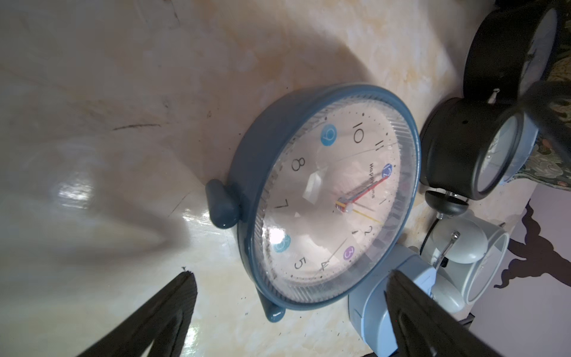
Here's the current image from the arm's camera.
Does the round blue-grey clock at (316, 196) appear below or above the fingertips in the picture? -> In the picture, the round blue-grey clock at (316, 196) is above the fingertips.
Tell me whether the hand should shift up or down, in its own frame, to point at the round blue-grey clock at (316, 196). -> Move the gripper up.
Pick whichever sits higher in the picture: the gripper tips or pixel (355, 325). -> In the picture, the gripper tips appear higher than pixel (355, 325).
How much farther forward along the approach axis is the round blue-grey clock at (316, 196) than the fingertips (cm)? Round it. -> 3 centimeters from the fingertips.
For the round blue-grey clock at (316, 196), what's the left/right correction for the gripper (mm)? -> Close to 15 millimeters right.
